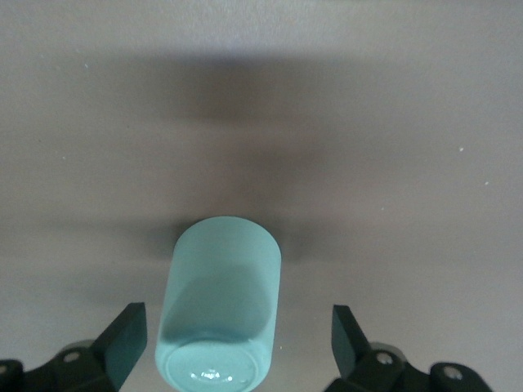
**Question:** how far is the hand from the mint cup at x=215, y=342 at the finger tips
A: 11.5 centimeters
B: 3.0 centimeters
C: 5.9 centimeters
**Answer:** B: 3.0 centimeters

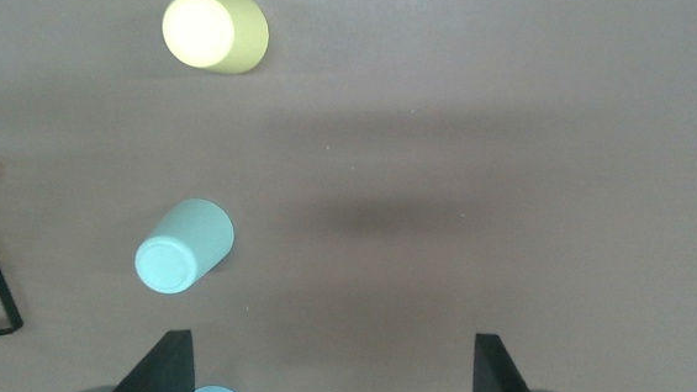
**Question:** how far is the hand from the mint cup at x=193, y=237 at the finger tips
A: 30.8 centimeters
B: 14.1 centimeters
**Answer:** A: 30.8 centimeters

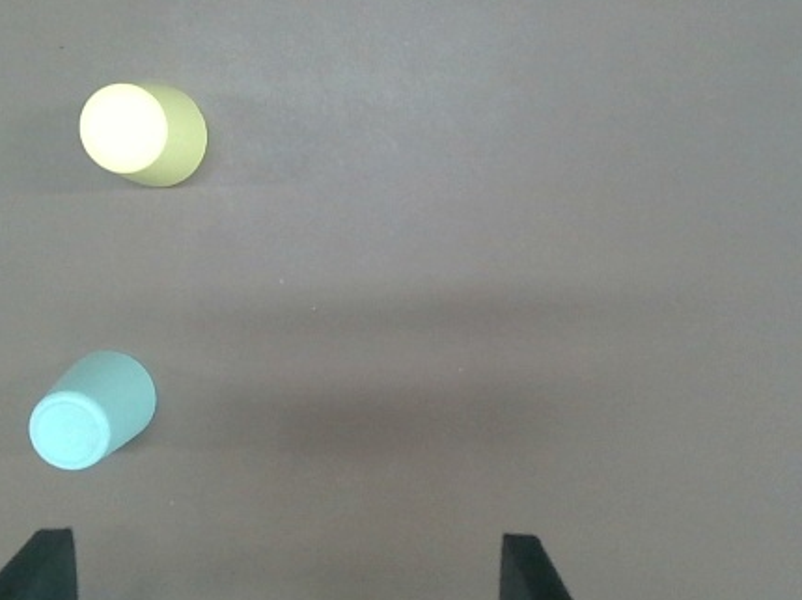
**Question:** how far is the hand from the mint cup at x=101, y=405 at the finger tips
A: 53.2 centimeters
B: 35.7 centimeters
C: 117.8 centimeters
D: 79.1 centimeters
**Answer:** B: 35.7 centimeters

